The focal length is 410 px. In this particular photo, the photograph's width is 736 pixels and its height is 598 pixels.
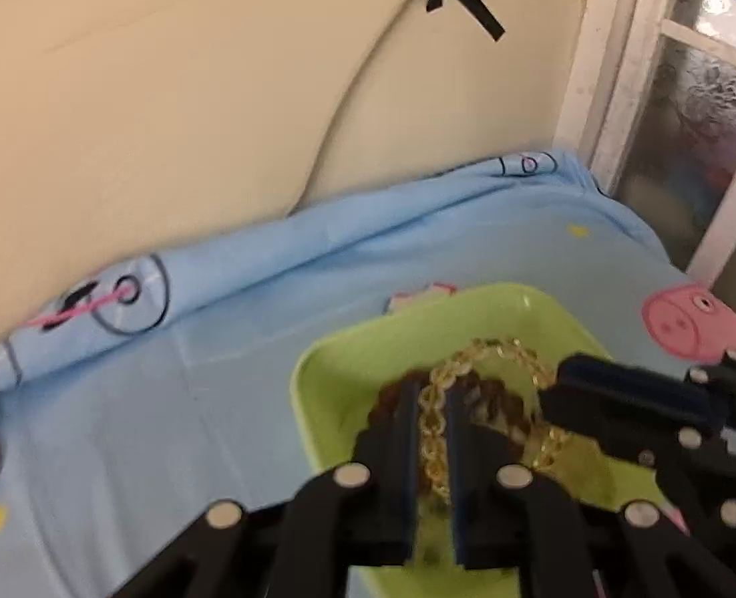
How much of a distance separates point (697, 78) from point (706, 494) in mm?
515

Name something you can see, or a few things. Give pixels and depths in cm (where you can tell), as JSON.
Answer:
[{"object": "green tray", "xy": [315, 371], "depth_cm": 21.8}, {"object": "blue cartoon-print sheet", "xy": [167, 413], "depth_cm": 24.6}, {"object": "yellow bead bracelet", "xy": [433, 436]}]

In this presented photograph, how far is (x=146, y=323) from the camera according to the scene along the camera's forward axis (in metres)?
0.283

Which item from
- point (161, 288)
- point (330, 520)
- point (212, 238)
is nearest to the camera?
point (330, 520)

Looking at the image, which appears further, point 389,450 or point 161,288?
point 161,288

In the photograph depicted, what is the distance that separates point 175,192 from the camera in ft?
0.928

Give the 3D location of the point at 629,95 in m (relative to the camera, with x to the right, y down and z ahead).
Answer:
(0.330, -0.272, 0.411)

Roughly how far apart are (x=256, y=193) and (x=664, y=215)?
514 mm

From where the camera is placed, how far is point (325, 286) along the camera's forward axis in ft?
1.084

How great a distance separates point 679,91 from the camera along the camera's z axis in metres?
0.355

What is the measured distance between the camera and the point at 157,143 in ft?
0.827

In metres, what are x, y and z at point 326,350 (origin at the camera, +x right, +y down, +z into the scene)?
(-0.023, 0.028, 0.222)

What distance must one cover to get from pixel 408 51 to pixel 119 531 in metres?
0.415

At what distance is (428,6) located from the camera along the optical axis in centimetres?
28.9

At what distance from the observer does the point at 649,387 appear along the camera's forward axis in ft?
0.315

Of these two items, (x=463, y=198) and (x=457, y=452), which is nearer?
(x=457, y=452)

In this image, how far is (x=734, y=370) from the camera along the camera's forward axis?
9.9cm

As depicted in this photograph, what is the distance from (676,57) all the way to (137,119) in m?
0.571
